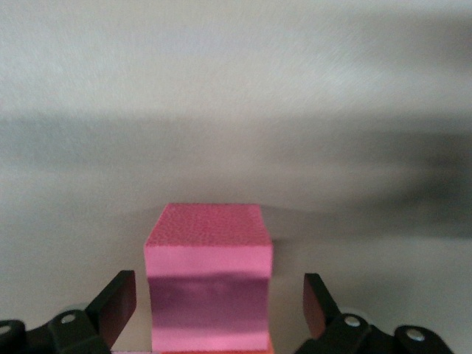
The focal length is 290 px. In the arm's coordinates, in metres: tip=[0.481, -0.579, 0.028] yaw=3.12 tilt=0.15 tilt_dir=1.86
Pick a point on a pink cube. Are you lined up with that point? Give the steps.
Pink cube: at (210, 276)
Going straight down, the gripper lands at: (220, 288)
Error right in the image ≈ -0.003 m
Error up in the image ≈ 0.025 m
Image right, in the arm's axes = (cos(yaw), sin(yaw)) = (cos(3.12), sin(3.12)) = (-1.000, 0.022)
Image up, in the arm's axes = (-sin(yaw), cos(yaw)) = (-0.022, -1.000)
Move = error right · image right + error up · image up = -0.003 · (-1.000, 0.022) + 0.025 · (-0.022, -1.000) = (0.002, -0.025) m
Goal = tip + move = (0.481, -0.579) + (0.002, -0.025) = (0.483, -0.604) m
Length of the move = √(0.002² + (-0.025)²) = 0.025 m
Lined up (within 0.02 m)? 0.025 ≥ 0.02, so no
